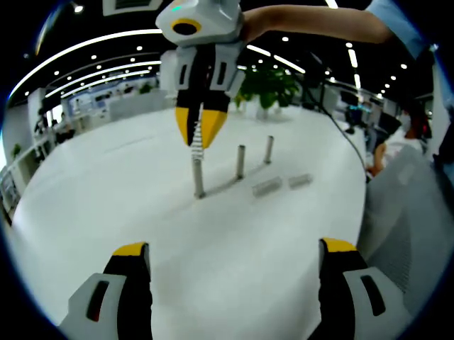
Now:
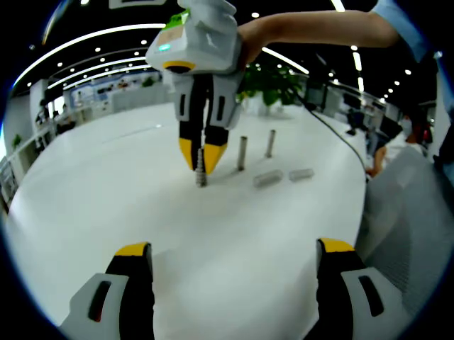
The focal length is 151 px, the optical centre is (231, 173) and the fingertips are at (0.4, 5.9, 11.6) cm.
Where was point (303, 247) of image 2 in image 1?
[303, 252]
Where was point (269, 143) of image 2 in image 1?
[267, 149]
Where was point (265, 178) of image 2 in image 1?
[264, 186]
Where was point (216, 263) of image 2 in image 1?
[217, 270]
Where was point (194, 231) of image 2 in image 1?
[194, 242]
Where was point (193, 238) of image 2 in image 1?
[193, 248]
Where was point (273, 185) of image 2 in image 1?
[273, 193]
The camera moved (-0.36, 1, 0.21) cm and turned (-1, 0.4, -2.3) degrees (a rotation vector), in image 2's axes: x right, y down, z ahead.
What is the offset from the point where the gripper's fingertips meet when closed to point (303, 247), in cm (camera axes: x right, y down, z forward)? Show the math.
Same point in image 1: (303, 252)
Lens distortion: too large to triangulate
Estimated depth ≈ 13.7 cm
Right of the camera ≈ 7.8 cm
Down from the camera ≈ 8.1 cm
Offset = (right, down, depth) - fingertips = (7.8, 8.1, 13.7) - (0.4, 5.9, 11.6) = (7.4, 2.2, 2.1) cm
Is that point where the fingertips would close? no
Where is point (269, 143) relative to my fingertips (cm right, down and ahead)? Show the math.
Same point in image 1: (267, 149)
Lens distortion: small
Without the rotation = (267, 149) rotated by (1, -0.4, 2.3) degrees = (267, 148)
Shift in y = 148 - 143 = 5 px, too small to triangulate
Estimated depth ≈ 29.7 cm
Right of the camera ≈ 7.7 cm
Down from the camera ≈ -6.2 cm
Offset = (right, down, depth) - fingertips = (7.7, -6.2, 29.7) - (0.4, 5.9, 11.6) = (7.3, -12.1, 18.1) cm
Is that point where the fingertips would close? no
